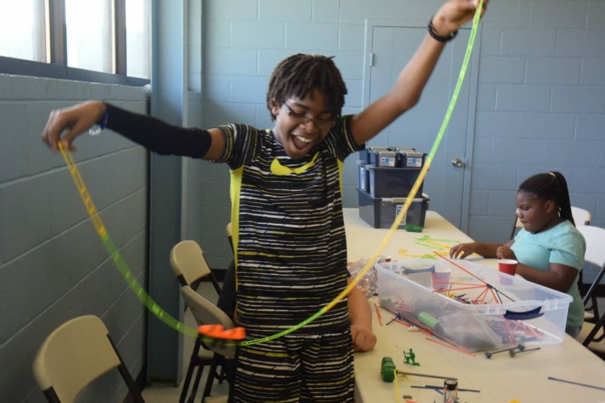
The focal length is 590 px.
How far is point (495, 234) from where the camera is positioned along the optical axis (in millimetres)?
4910

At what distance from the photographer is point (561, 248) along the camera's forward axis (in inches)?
92.8

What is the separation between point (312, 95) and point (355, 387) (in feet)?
2.31

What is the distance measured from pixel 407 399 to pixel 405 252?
139 cm

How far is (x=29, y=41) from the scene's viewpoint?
200cm

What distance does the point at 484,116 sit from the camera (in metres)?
4.79

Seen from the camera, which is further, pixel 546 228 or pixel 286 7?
pixel 286 7

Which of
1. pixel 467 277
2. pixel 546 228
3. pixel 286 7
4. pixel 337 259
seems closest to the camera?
pixel 337 259

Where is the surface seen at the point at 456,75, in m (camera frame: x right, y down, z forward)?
(1.25, -1.02, 4.77)

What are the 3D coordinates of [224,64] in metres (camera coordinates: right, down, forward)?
(-0.63, -1.10, 4.74)

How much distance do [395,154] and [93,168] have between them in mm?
1747

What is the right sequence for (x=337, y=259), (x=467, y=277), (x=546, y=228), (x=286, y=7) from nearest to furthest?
(x=337, y=259), (x=467, y=277), (x=546, y=228), (x=286, y=7)

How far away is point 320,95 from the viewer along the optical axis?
137 centimetres

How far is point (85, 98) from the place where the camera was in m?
2.01

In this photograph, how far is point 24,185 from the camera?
5.13 ft

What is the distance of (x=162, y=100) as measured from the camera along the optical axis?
9.60 ft

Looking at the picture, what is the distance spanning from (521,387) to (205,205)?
3770mm

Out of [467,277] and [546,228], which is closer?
[467,277]

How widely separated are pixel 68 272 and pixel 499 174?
3802mm

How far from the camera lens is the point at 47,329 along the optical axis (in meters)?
1.73

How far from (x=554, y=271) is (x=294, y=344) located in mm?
1351

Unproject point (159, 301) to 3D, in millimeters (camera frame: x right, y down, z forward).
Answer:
(-721, 508, 2990)

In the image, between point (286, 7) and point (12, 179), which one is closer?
point (12, 179)
